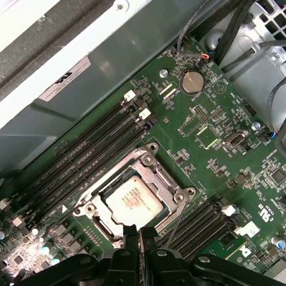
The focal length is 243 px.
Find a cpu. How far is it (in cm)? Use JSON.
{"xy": [132, 201], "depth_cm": 22.1}
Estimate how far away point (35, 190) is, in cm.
22.8
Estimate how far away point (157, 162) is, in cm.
22.4
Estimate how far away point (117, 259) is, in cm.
10.3
